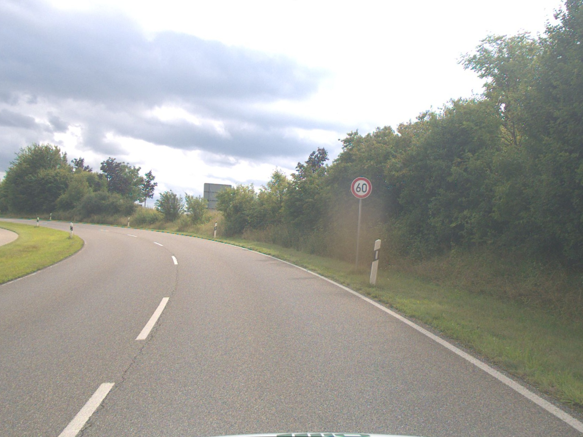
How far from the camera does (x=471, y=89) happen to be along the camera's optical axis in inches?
740

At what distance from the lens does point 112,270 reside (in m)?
16.9

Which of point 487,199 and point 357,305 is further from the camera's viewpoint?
point 487,199

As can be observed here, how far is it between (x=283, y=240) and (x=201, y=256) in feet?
34.9

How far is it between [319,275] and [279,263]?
12.9 feet

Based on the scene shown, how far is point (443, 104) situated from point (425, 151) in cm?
167

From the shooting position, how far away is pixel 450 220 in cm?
1883

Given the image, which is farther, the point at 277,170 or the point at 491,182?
the point at 277,170

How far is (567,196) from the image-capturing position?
11.0m

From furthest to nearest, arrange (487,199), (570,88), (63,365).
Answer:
(487,199) → (570,88) → (63,365)

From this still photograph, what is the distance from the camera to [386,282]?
14402 millimetres

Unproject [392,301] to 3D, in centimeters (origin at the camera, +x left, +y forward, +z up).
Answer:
(-179, 1046, -140)

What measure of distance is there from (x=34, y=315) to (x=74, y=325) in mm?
1350

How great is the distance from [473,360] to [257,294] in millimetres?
5943

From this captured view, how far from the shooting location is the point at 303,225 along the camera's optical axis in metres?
30.9

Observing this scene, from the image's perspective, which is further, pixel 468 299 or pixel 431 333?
pixel 468 299

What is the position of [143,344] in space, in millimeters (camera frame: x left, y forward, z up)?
(1796, 7156, -1457)

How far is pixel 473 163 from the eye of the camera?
646 inches

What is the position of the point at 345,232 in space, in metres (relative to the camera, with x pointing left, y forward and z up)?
(-2.15, 23.56, -0.55)

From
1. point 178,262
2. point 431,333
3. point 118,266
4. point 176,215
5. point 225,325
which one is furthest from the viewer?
point 176,215

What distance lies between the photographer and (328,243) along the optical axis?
25676mm

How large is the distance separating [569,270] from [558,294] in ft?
4.72

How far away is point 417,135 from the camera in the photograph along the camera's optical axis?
2228 centimetres
